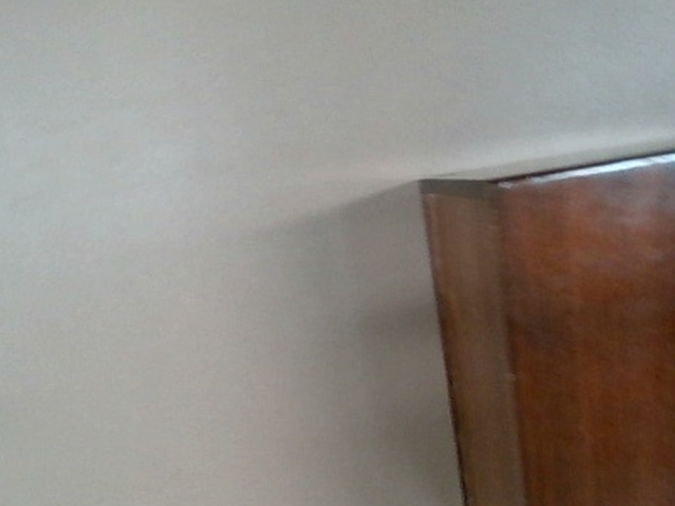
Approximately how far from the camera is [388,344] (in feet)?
1.923

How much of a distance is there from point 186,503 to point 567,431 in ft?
1.231

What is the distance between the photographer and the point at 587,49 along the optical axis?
1.863ft

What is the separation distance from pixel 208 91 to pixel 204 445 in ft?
1.036

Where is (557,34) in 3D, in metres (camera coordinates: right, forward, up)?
(0.186, 0.566, 0.184)

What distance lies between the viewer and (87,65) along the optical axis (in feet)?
1.799

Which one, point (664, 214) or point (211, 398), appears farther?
point (211, 398)

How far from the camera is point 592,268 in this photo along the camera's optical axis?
0.370 metres

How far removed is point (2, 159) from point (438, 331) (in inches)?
16.04

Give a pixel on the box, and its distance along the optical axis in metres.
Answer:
(674,403), 0.381 metres

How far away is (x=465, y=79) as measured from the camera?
56.5 centimetres

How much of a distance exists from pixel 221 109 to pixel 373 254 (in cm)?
18.0

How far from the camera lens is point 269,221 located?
22.40 inches

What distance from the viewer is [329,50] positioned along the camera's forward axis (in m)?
0.557

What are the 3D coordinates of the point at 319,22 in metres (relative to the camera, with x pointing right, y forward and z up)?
(-0.015, 0.554, 0.190)

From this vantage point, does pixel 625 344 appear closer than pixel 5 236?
Yes

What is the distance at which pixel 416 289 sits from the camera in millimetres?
582
